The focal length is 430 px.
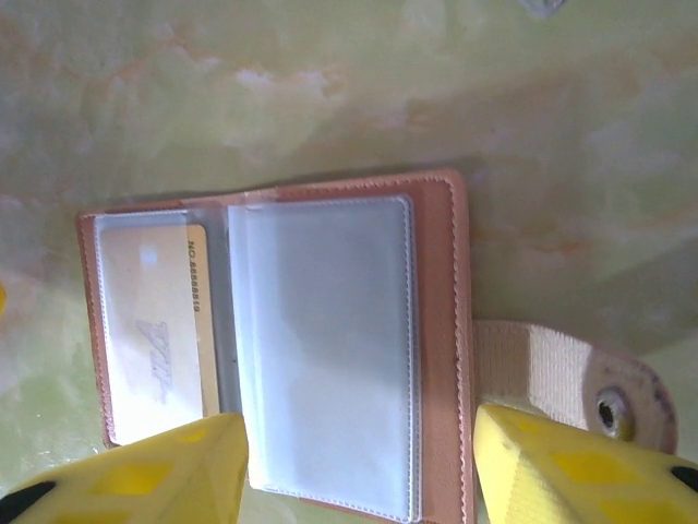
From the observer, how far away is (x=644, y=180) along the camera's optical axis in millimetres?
100

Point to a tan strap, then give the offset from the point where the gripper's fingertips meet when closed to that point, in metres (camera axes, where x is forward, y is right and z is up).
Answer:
[567, 372], offset (0.018, 0.055, 0.008)

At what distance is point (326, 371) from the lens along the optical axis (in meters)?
0.14

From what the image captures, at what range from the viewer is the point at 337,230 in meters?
0.13

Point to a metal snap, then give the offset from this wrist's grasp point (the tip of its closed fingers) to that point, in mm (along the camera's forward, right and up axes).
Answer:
[610,409], offset (13, 64, -1)

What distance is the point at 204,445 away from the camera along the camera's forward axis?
74mm

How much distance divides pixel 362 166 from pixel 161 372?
0.11m

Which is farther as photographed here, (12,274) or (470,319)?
(12,274)

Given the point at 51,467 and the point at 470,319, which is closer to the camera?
the point at 470,319

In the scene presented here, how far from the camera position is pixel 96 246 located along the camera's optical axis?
0.17 m

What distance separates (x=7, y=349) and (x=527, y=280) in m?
0.26

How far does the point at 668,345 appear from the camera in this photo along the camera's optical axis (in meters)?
0.10

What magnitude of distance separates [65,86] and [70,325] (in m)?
0.11

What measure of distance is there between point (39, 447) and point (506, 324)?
0.793ft

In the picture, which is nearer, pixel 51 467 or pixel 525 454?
pixel 525 454

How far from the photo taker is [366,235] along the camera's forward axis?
12.7 cm

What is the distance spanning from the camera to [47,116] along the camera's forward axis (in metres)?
0.19

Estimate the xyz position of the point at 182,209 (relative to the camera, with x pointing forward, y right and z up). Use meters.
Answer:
(0.152, -0.061, 0.019)

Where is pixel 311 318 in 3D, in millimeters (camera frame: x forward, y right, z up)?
(134, -13, -18)
